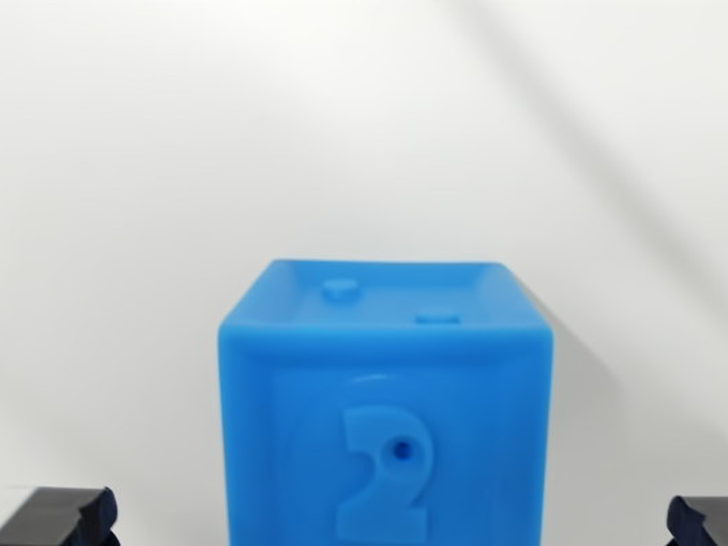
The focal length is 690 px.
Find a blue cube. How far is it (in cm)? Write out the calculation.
Pixel: (385, 388)
Endpoints: (225, 436), (545, 438)
Apparent size = sqrt((545 - 225)^2 + (438 - 436)^2) = 320 px
True size ≈ 5.1 cm
Depth = focal length * true size / apparent size = 690 * 5.1 / 320 = 11.0 cm
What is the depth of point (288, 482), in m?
0.12
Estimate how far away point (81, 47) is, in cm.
14.1
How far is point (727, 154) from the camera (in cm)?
14.7
